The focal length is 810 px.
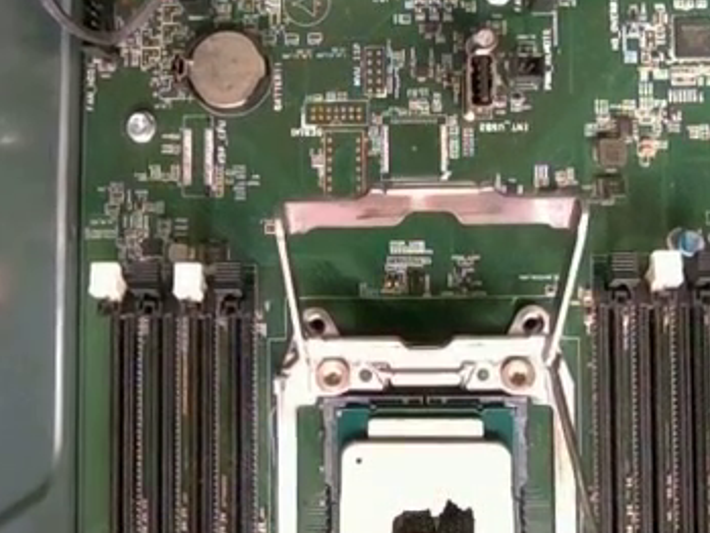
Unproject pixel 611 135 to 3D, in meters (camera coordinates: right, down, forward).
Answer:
(0.066, -0.034, 0.206)

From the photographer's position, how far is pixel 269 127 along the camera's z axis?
21.0 cm

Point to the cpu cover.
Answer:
(422, 206)

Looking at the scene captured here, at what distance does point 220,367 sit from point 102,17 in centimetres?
9.5

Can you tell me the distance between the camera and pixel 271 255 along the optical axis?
20.7 cm

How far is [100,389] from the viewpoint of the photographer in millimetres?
212

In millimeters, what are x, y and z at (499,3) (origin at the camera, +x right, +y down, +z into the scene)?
(38, -69, 206)

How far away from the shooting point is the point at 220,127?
21.1cm

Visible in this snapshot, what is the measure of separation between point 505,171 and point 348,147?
4.1 cm

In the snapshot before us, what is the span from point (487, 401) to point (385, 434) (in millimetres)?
27

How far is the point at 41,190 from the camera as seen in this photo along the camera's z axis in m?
0.20

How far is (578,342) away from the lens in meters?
0.21

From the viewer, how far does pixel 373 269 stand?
210mm

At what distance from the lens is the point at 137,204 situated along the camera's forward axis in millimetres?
212

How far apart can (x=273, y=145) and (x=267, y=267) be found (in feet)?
0.10
